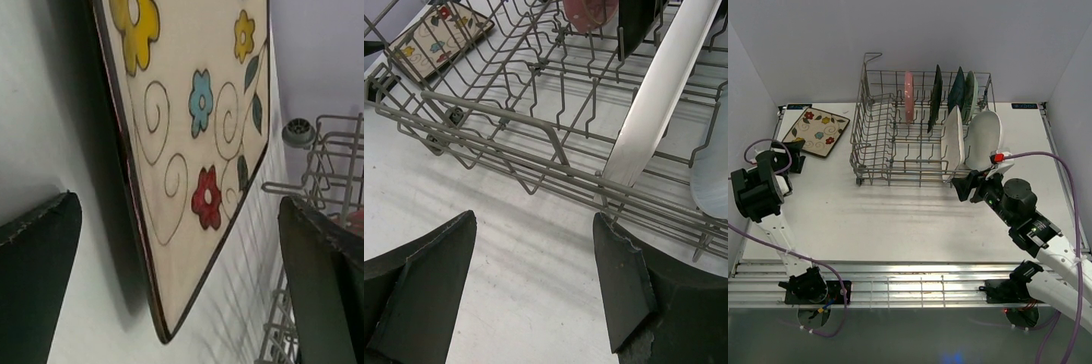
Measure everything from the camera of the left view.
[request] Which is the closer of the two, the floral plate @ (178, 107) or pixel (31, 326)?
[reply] Pixel (31, 326), it seems.
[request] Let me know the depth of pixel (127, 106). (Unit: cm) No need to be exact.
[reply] It's roughly 15 cm from the lens.
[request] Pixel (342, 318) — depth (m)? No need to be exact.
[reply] It's about 0.08 m away.
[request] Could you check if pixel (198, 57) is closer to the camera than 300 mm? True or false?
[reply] True.
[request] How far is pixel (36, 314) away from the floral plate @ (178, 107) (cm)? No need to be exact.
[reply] Best guess: 12 cm.
